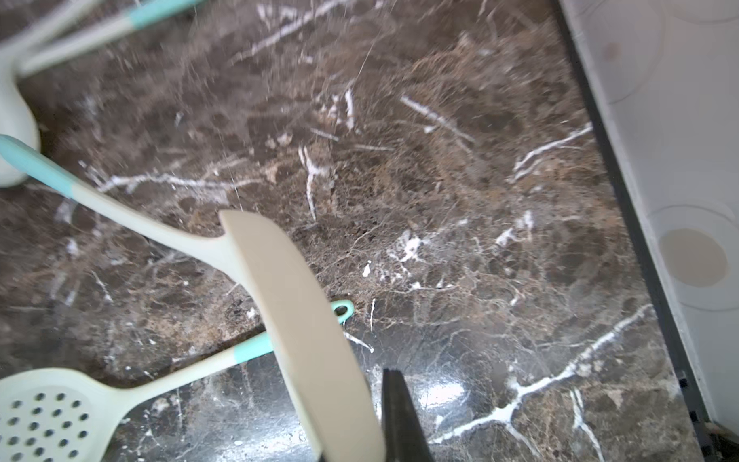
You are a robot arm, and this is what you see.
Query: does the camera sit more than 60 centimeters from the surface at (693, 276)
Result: No
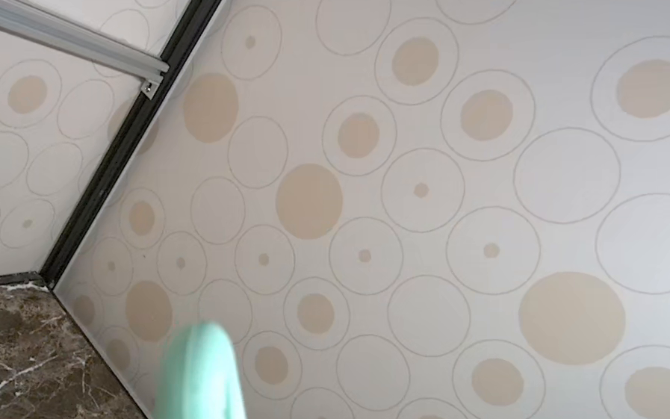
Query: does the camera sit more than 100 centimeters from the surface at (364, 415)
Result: No
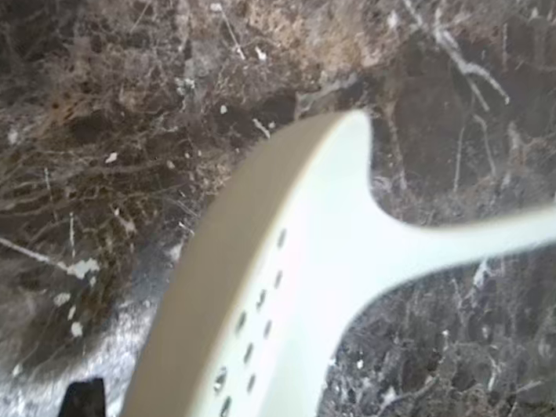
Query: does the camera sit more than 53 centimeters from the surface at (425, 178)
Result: No
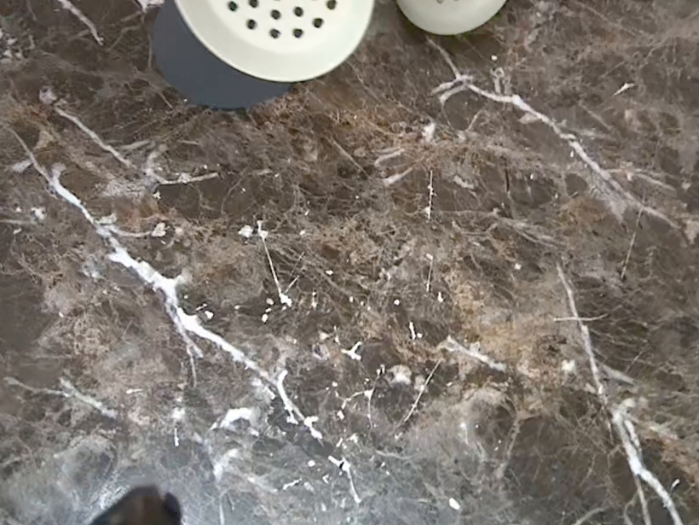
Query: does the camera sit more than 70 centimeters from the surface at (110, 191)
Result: No
